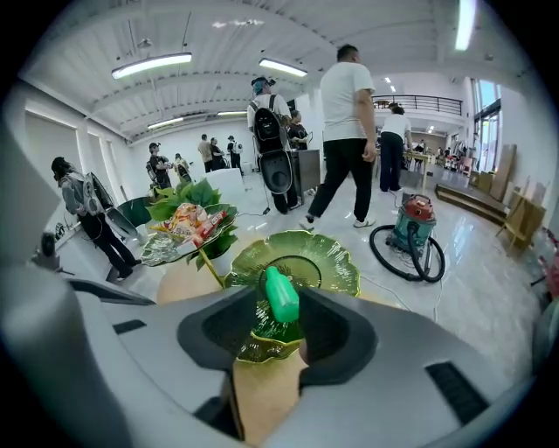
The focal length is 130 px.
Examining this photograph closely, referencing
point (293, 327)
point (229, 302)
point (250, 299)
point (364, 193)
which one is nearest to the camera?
point (229, 302)

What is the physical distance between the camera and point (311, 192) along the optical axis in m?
2.174

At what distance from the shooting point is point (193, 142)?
157.77 inches

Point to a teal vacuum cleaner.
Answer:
[417,228]

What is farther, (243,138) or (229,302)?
(243,138)

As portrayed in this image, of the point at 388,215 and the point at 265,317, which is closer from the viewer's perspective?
the point at 265,317

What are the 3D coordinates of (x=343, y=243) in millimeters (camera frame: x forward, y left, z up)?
(1113, -590, -194)

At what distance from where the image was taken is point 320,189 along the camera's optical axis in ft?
4.002

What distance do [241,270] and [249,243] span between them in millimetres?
366

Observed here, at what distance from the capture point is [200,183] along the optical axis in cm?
33.9

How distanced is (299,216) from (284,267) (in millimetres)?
1451

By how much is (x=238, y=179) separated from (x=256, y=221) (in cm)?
163.1

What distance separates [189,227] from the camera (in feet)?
0.537

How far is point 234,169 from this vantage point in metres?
2.751

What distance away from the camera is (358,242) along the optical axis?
108.2 cm

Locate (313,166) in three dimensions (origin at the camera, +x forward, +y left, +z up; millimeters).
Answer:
(1753, -490, 786)

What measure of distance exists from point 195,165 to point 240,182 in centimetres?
301.2

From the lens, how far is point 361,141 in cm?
80.3
